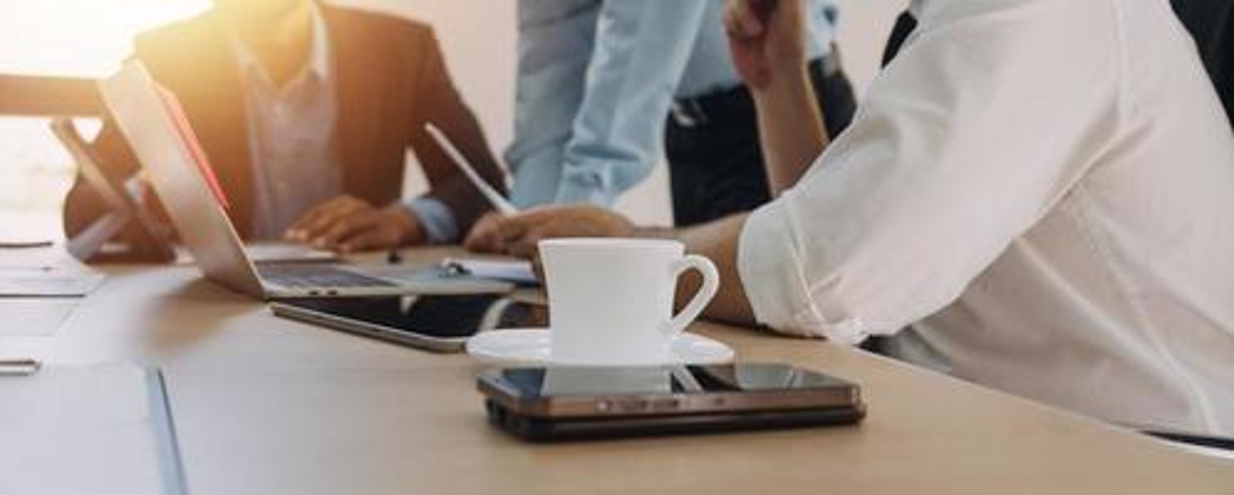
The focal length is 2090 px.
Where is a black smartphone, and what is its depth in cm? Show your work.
Position in the image: (662, 399)
Opposite edges: (489, 404), (861, 399)
Span in pixels = √((861 − 489)² + (404 − 399)²) = 372 px
Real span ≈ 15.5 cm
Depth = focal length × real span / span in pixels = 2090 × 15.5 / 372 = 87.1 cm
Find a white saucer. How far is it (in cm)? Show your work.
Position in the image: (541, 355)
Opposite edges: (467, 347), (732, 352)
Span in pixels = √((732 − 467)² + (352 − 347)²) = 265 px
Real span ≈ 13.3 cm
Depth = focal length × real span / span in pixels = 2090 × 13.3 / 265 = 104.9 cm
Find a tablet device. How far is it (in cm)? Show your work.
Position in the image: (415, 318)
Opposite edges: (271, 308), (541, 318)
Span in pixels = √((541 − 271)² + (318 − 308)²) = 270 px
Real span ≈ 15.4 cm
Depth = focal length × real span / span in pixels = 2090 × 15.4 / 270 = 119.2 cm
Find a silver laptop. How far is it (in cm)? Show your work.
Position in the image: (214, 223)
Opposite edges: (100, 90), (511, 288)
Span in pixels = √((511 − 100)² + (288 − 90)²) = 456 px
Real span ≈ 30.0 cm
Depth = focal length × real span / span in pixels = 2090 × 30.0 / 456 = 137.5 cm
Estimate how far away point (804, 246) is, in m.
1.142
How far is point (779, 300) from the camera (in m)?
1.157
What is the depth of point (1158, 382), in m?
1.216
